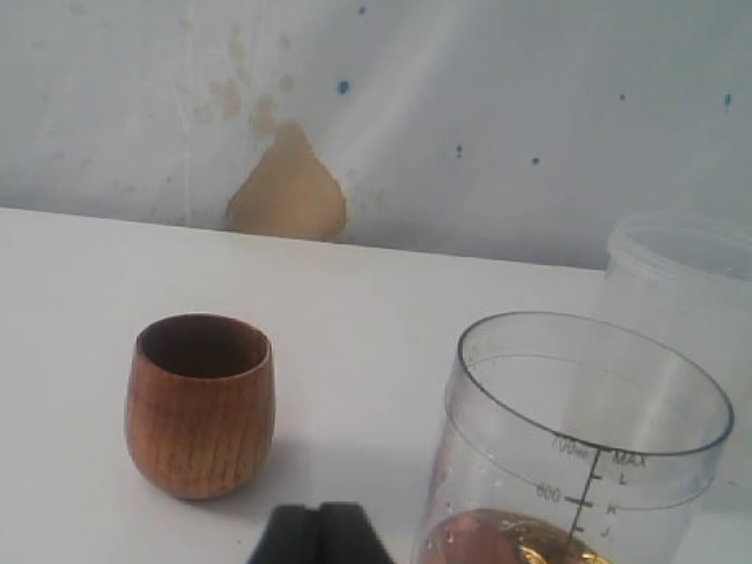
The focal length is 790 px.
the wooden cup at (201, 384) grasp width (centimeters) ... 6.7
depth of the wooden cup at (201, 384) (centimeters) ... 34.2
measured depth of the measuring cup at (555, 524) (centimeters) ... 24.2
